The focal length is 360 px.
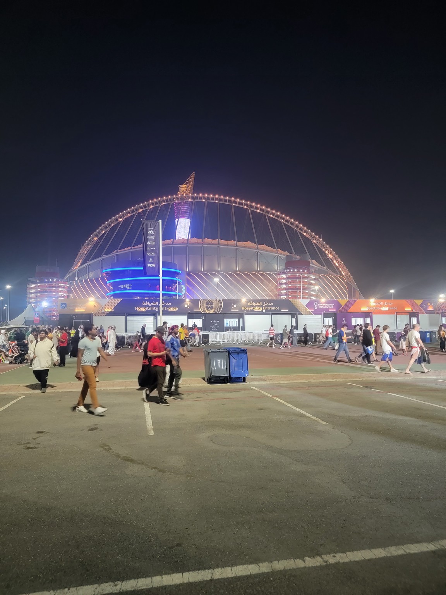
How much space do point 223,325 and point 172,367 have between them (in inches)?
1027

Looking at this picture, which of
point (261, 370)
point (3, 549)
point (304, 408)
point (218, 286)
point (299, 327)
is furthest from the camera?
point (218, 286)

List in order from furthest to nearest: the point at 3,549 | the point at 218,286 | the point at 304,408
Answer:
the point at 218,286, the point at 304,408, the point at 3,549

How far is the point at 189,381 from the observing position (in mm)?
12133

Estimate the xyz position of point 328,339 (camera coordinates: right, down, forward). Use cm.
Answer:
(723, 290, 2458)

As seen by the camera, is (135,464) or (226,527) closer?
(226,527)

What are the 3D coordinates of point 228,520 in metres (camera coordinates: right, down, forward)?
(0.05, 2.09, 3.37)

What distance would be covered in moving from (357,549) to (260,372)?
38.1 ft

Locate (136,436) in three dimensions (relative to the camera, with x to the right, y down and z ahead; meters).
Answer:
(-1.47, 2.37, 6.16)

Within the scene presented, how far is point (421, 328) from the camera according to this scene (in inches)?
1526

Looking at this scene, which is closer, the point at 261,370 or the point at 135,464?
the point at 135,464

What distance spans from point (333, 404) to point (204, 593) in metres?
6.85

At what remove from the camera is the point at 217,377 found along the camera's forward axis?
1170 centimetres

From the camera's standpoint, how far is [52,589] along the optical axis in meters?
2.49

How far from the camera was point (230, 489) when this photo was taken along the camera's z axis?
4055 mm

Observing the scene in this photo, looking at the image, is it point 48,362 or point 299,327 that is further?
point 299,327

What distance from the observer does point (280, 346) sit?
30641 millimetres

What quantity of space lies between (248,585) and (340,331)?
610 inches

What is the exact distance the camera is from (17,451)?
5.47 metres

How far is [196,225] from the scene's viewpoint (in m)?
73.8

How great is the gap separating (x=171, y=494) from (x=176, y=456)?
119 cm

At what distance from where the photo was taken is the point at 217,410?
8109mm

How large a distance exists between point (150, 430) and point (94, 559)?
3746mm
